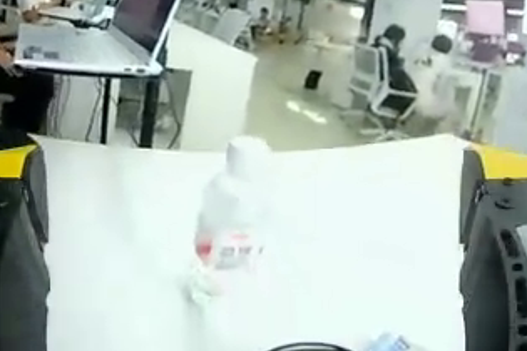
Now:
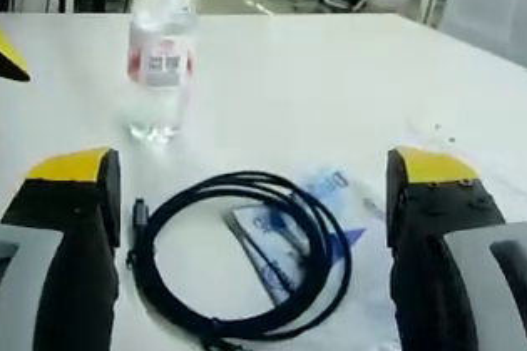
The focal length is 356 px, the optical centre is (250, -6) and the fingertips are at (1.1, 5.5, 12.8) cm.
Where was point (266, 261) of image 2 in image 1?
out of view
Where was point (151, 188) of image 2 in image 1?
out of view
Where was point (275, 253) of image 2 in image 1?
out of view
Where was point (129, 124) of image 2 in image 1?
[189, 286]
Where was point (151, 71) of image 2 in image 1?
[222, 258]
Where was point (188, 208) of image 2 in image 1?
out of view
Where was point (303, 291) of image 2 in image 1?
out of view
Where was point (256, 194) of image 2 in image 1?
out of view
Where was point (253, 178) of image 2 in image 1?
[316, 348]
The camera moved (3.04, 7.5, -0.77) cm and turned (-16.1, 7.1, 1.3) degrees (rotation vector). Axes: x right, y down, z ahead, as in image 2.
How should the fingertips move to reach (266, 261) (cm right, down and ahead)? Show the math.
Match in image 1: out of view, so can't triangulate
Estimated depth: about 17.9 cm
Right of the camera: about 1.0 cm
Down from the camera: about 17.0 cm
From the fingertips = (right, down, depth) - fingertips = (1.0, 17.0, 17.9) - (1.1, 5.5, 12.8) = (-0.1, 11.5, 5.1) cm
Between the fingers? no
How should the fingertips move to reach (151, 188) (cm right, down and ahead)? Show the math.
Match in image 1: out of view, so can't triangulate
Estimated depth: about 24.5 cm
Right of the camera: about -7.9 cm
Down from the camera: about 15.4 cm
From the fingertips = (right, down, depth) - fingertips = (-7.9, 15.4, 24.5) - (1.1, 5.5, 12.8) = (-9.0, 9.9, 11.7) cm
Between the fingers? no
